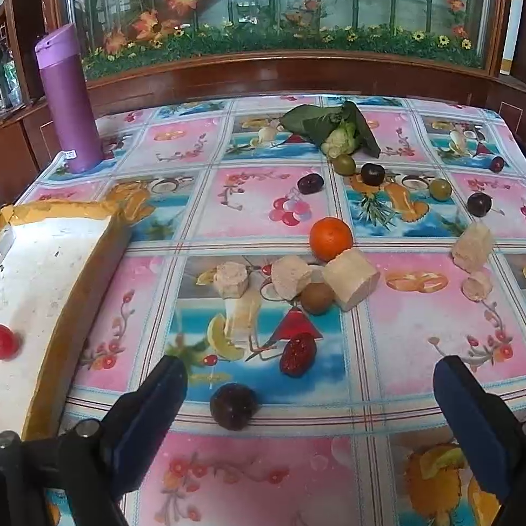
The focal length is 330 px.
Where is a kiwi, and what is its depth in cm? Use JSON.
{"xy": [317, 297], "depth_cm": 22.2}
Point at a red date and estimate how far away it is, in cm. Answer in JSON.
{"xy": [296, 354], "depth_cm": 19.6}
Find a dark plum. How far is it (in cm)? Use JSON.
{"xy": [232, 406], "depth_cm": 16.6}
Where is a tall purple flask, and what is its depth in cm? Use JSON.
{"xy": [68, 99], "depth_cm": 32.1}
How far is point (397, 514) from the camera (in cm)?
13.9
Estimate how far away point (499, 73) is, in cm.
105.8
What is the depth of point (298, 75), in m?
1.087
